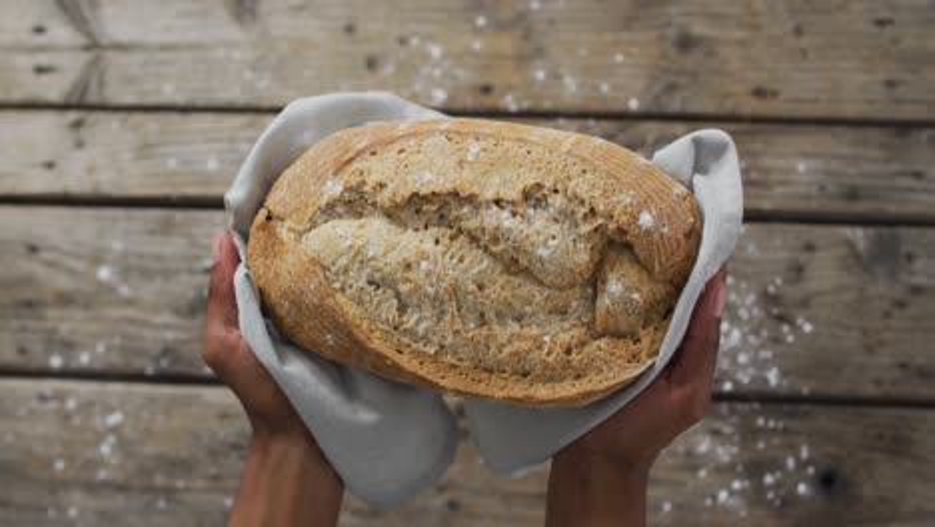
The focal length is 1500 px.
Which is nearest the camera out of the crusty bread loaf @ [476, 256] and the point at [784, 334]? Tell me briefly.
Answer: That would be the crusty bread loaf @ [476, 256].
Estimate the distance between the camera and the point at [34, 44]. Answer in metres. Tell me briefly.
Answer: Approximately 1.176 m.
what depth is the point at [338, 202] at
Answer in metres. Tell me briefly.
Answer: That's 0.859 m.
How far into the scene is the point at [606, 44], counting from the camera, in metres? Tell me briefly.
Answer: Estimated at 1.144 m.
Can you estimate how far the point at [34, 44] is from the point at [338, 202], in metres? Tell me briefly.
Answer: Close to 0.436 m.
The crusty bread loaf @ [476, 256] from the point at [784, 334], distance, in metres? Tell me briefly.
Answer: About 0.343 m.
